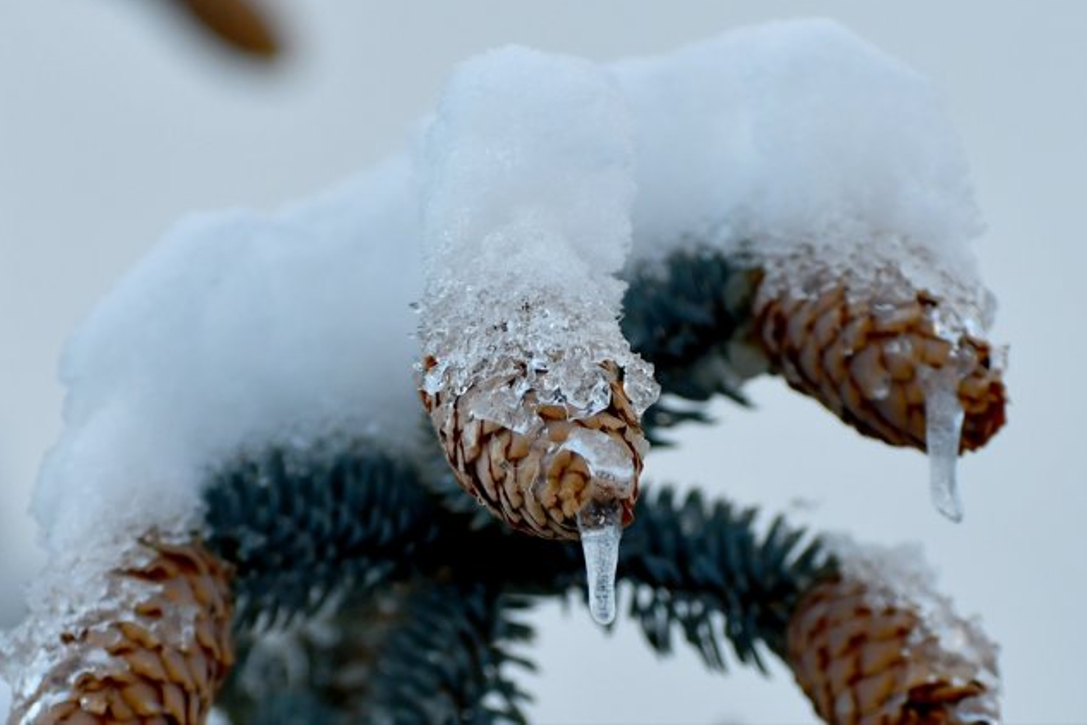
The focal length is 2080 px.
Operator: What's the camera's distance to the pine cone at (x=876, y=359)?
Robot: I'd estimate 13 inches.
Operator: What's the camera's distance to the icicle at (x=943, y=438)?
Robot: I'd estimate 13 inches.
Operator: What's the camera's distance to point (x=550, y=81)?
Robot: I'd estimate 13 inches.
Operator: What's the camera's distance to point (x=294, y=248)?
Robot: I'd estimate 15 inches.
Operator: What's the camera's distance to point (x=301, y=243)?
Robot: I'd estimate 15 inches.
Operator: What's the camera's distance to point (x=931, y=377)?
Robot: I'd estimate 13 inches.
